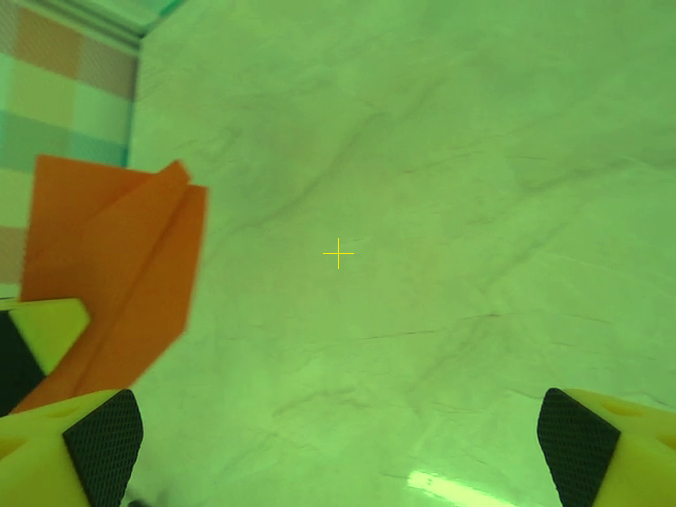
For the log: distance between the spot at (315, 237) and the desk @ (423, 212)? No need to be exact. 4 inches
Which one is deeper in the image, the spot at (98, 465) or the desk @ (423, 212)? the desk @ (423, 212)
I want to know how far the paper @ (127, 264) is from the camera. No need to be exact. 9 inches
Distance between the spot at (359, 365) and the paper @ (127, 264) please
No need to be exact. 7 inches
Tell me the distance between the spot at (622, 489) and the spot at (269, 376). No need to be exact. 14 inches
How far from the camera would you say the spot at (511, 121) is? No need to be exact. 11 inches
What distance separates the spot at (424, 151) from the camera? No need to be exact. 12 inches
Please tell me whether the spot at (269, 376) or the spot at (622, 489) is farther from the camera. the spot at (269, 376)
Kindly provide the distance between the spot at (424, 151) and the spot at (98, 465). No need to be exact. 11 inches
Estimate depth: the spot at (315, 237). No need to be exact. 15 inches
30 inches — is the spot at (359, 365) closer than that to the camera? yep
